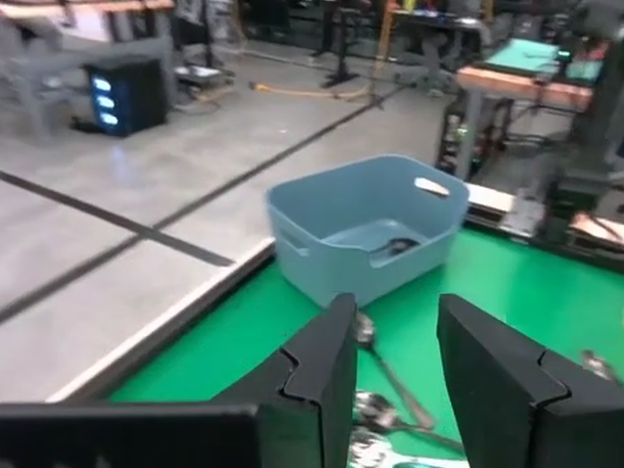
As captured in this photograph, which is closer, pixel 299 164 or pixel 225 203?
pixel 225 203

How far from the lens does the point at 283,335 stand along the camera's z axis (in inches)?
21.17

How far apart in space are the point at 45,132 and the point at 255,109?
152.0cm

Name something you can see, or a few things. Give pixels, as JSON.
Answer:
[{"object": "grey bin", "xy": [366, 239]}]

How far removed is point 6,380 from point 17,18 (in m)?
2.134

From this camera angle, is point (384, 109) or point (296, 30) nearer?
point (384, 109)

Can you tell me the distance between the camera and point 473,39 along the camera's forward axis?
3.493 meters

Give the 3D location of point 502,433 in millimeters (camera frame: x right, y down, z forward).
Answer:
(30, 32, 67)

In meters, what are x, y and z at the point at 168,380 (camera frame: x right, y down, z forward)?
(-0.150, 0.155, 0.483)

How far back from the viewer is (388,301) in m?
0.590

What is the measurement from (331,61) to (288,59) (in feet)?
1.633

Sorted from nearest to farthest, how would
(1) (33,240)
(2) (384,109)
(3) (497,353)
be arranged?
(3) (497,353), (1) (33,240), (2) (384,109)

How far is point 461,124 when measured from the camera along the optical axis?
2.545 m

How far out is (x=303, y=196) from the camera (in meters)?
0.641

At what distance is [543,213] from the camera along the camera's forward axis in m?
0.750

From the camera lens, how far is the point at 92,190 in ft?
8.462

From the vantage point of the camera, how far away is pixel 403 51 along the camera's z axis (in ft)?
14.388

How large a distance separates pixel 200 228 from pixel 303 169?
0.864m
